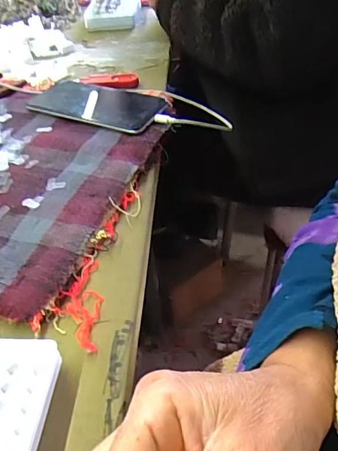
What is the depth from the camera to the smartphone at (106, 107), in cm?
50.9
